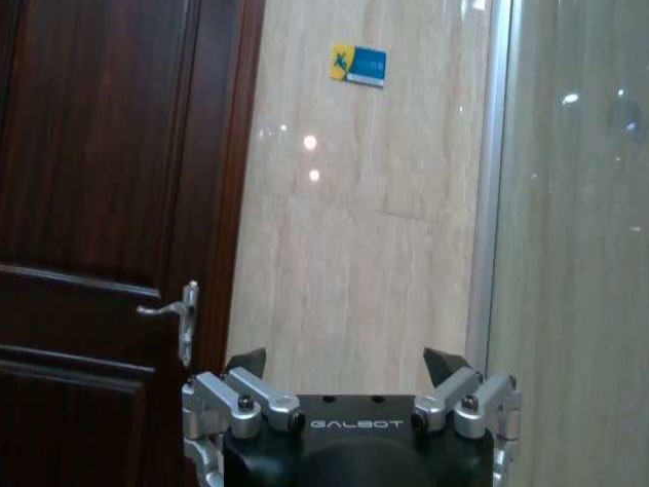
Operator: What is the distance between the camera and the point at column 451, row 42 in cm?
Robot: 74.3 centimeters
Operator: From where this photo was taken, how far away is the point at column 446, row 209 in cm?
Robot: 71.8 centimeters
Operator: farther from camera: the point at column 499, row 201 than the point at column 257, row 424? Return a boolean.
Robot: true
